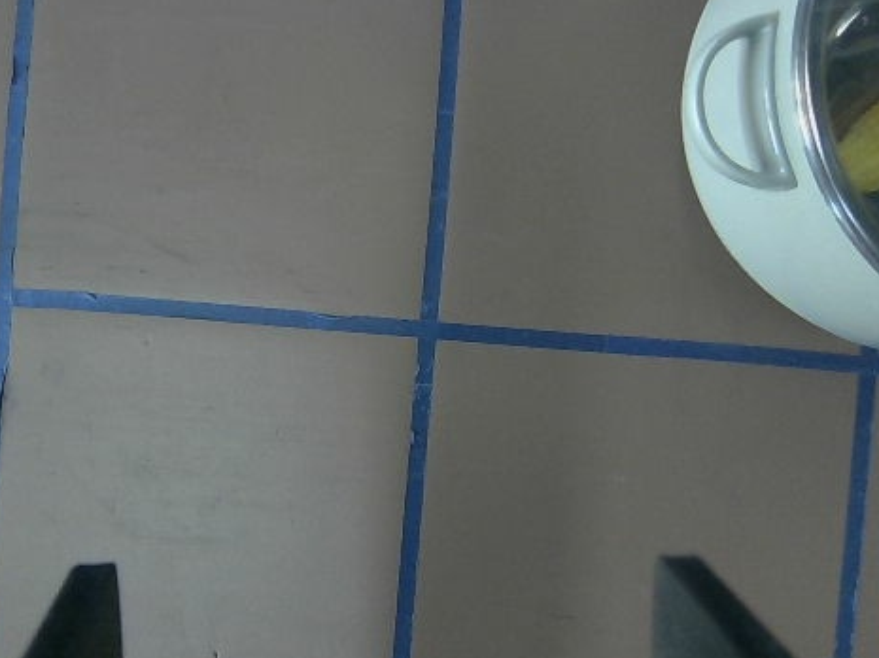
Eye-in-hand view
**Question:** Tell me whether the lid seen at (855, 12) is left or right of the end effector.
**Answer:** right

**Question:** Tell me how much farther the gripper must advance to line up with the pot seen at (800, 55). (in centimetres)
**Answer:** 19.6

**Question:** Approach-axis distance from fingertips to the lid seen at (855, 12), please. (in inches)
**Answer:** 11.3

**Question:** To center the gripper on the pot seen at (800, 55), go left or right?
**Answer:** right

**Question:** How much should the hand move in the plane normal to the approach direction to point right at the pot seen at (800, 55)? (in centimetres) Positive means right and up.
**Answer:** 18.0, 12.0

